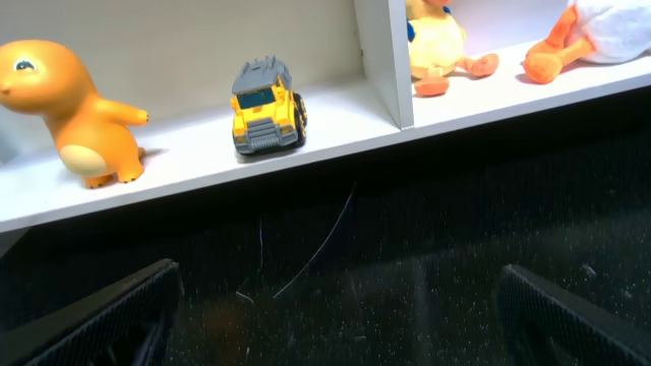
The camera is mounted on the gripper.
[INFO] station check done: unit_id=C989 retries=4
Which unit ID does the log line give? C989
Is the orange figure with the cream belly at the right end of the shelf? No, it's at the left end.
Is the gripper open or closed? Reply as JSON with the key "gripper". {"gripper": "open"}
So which is further, the truck at (267, 107) or point (571, 337)? That would be the truck at (267, 107).
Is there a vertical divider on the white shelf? Yes, a white upright panel divides the shelf.
